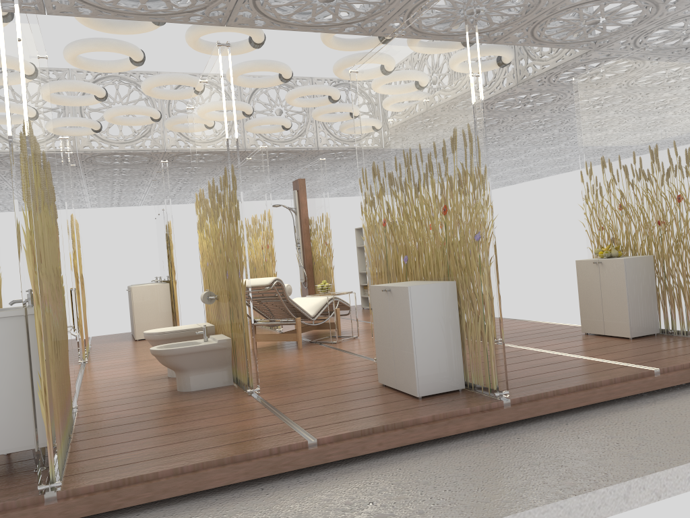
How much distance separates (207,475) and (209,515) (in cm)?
24

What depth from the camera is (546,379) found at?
408 centimetres

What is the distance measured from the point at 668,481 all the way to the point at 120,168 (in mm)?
9434

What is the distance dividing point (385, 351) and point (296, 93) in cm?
429

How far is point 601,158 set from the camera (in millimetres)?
5936

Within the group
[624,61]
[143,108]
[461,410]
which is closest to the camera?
[461,410]

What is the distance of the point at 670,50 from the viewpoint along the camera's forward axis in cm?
513

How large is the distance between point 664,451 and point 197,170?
4470 mm

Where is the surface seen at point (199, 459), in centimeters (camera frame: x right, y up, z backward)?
(-73, -100, -299)

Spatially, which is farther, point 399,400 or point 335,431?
point 399,400

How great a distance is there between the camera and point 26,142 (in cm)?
270

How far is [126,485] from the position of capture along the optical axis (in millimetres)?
2797

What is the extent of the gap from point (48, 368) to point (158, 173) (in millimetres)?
7105

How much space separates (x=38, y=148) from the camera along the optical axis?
3.04 m

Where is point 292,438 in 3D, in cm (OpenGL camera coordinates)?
(-28, -96, -321)

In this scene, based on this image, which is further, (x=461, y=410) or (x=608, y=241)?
(x=608, y=241)

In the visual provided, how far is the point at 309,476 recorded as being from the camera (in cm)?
309

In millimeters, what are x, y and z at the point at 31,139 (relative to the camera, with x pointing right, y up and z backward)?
(-1440, 546, -2742)

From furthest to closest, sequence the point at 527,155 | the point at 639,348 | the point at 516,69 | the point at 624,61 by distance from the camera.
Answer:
1. the point at 527,155
2. the point at 516,69
3. the point at 624,61
4. the point at 639,348

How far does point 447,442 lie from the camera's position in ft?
11.3

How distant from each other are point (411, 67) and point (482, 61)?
3848mm

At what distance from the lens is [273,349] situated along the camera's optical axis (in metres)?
6.70

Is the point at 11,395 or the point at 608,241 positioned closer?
the point at 11,395
